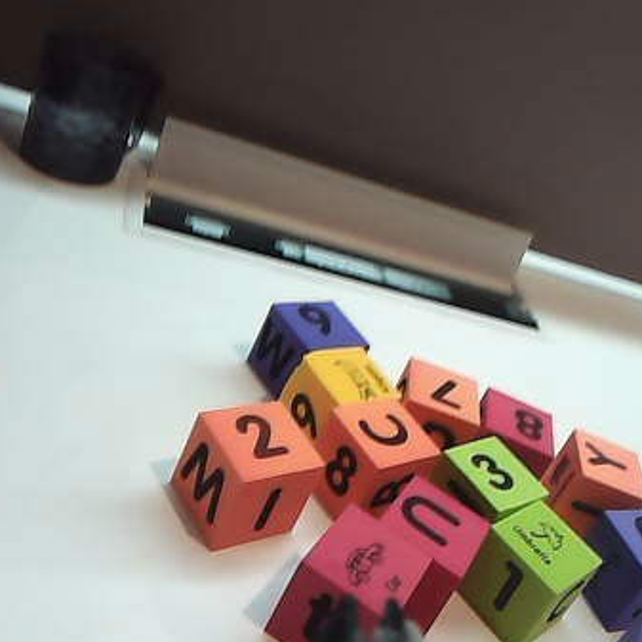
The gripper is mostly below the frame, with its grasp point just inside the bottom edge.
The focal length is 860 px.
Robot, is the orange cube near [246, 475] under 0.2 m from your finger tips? No
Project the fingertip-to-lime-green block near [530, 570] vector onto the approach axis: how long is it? About 0.265 m along the axis.
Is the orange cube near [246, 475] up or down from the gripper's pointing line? Go down.
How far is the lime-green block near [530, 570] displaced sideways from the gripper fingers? 0.049 m right, approximately.
